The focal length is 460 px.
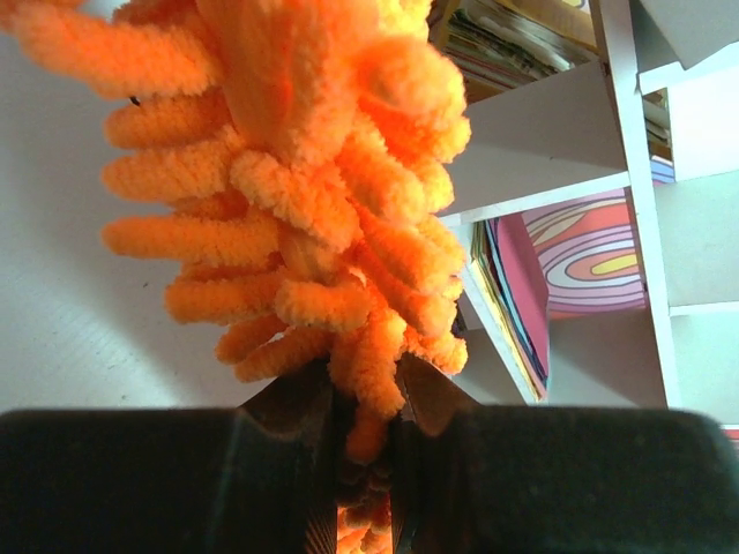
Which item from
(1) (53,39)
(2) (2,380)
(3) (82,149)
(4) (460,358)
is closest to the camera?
(1) (53,39)

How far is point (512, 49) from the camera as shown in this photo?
428 millimetres

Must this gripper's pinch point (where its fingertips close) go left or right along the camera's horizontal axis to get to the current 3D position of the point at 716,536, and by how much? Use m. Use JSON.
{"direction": "right", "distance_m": 0.024}

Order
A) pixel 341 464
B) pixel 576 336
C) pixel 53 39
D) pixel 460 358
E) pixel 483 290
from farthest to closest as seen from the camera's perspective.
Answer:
pixel 576 336 → pixel 483 290 → pixel 460 358 → pixel 341 464 → pixel 53 39

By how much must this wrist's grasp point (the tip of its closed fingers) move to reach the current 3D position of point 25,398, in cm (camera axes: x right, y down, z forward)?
(-14.4, 3.4, 4.2)

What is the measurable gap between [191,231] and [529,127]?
0.969ft

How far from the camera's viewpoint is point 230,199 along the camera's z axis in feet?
0.318

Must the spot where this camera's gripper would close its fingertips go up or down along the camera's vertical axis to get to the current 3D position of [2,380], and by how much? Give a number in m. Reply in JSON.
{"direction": "down", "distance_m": 0.025}

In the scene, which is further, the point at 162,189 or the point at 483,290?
the point at 483,290

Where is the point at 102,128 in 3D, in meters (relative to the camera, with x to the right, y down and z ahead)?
(-0.144, -0.080, 0.243)

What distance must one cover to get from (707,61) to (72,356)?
1.054ft

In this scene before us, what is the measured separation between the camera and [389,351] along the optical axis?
9.7 centimetres

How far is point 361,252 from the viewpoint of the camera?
94 mm

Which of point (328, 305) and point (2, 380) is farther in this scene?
point (2, 380)

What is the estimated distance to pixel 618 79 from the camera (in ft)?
0.714

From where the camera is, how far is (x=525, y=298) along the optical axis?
1.486 ft

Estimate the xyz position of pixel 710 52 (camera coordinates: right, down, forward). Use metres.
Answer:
(0.139, -0.091, 0.183)

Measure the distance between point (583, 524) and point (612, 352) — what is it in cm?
56.7

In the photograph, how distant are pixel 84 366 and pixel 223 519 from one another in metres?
0.220

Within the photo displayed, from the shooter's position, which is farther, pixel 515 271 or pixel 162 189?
pixel 515 271

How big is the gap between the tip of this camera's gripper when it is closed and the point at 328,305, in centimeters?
6.1

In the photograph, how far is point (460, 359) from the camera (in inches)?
4.71

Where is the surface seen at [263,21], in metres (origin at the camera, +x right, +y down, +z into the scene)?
(-0.018, -0.043, 0.075)

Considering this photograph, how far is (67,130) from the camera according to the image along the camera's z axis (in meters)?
0.227

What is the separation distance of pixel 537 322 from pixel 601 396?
114 millimetres

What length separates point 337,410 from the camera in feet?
0.297

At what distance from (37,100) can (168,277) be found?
0.347 ft
